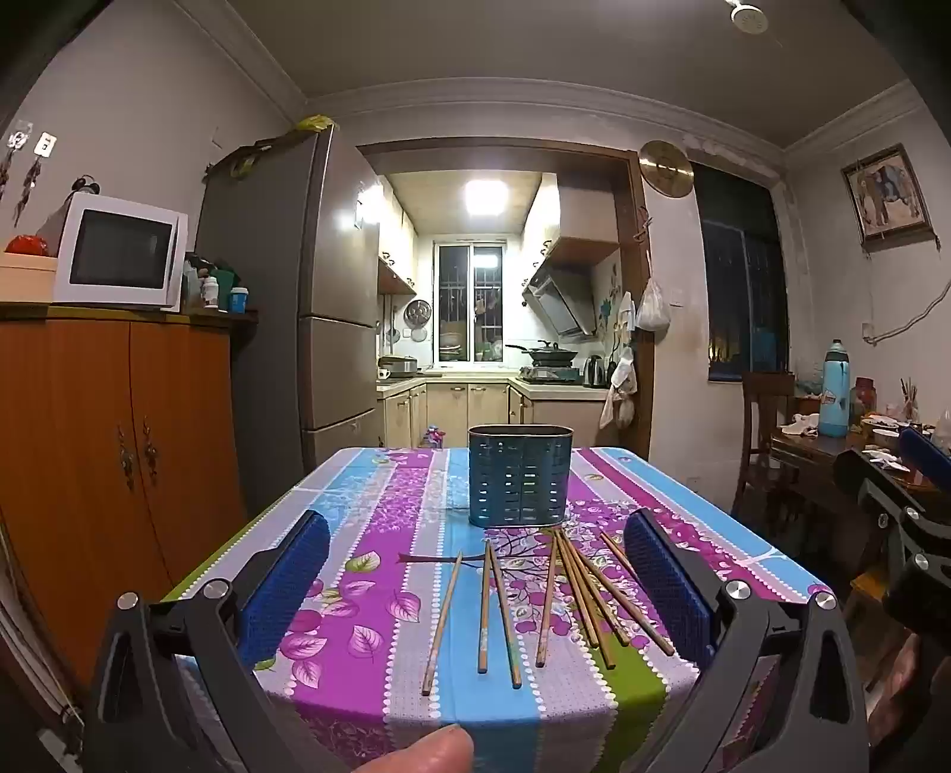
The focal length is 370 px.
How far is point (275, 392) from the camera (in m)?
1.03
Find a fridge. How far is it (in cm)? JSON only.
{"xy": [282, 216], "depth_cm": 96.6}
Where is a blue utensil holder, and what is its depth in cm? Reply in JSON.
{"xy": [520, 465], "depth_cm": 49.9}
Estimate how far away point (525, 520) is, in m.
0.51
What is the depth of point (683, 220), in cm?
154.5
